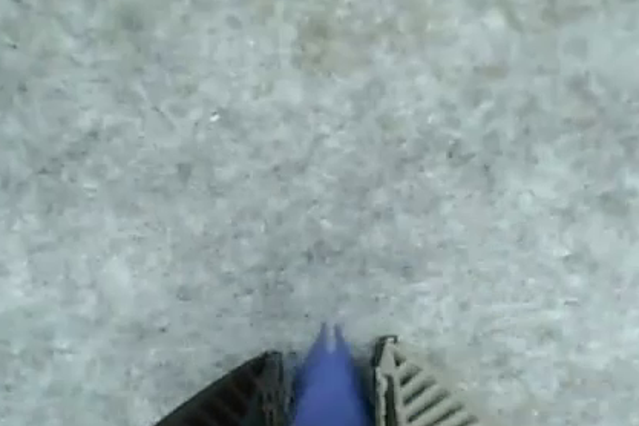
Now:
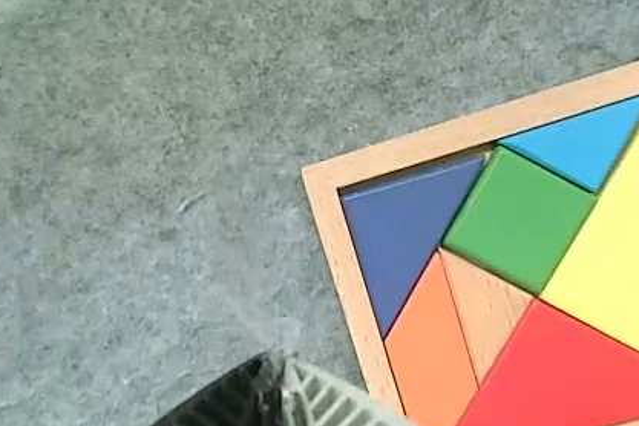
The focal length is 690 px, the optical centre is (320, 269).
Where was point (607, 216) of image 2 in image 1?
out of view
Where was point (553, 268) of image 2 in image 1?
out of view
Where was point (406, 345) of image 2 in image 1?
out of view
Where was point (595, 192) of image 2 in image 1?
out of view
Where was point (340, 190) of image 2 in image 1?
out of view
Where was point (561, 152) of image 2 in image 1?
out of view
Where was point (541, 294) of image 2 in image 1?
out of view
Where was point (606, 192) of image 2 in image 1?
out of view
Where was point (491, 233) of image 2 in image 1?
out of view
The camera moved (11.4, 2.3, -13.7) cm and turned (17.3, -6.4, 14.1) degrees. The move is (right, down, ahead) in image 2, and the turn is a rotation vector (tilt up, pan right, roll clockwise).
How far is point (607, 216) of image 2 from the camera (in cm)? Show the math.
In image 1: out of view, so can't triangulate
Depth ≈ 21.7 cm
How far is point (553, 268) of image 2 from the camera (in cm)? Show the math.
In image 1: out of view, so can't triangulate
Depth ≈ 22.0 cm
